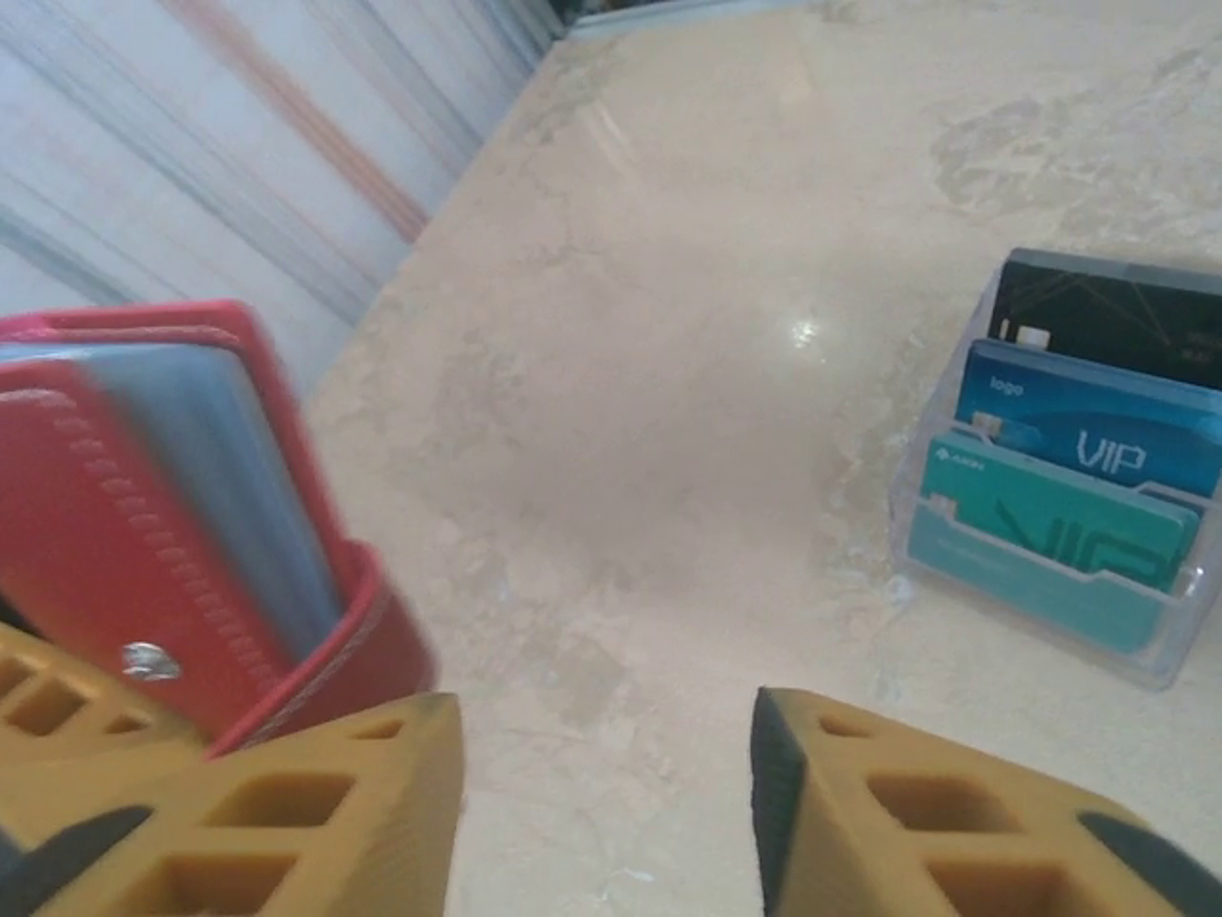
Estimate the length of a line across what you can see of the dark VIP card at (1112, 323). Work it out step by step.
Actual span ≈ 3.6 cm
Opposite edges: (1103, 364), (1126, 261)
Apparent span = √((1126 - 1103)² + (364 - 261)²) = 106 px
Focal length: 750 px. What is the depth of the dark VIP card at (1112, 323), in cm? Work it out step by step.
Distance from the camera = focal length · actual span / apparent span = 750 · 3.6 / 106 = 25.5 cm
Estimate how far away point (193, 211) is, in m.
0.630
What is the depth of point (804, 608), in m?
0.341
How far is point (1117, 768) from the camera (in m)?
0.256
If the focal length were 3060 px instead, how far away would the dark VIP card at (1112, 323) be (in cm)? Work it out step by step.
Distance from the camera = focal length · actual span / apparent span = 3060 · 3.6 / 106 = 103.9 cm
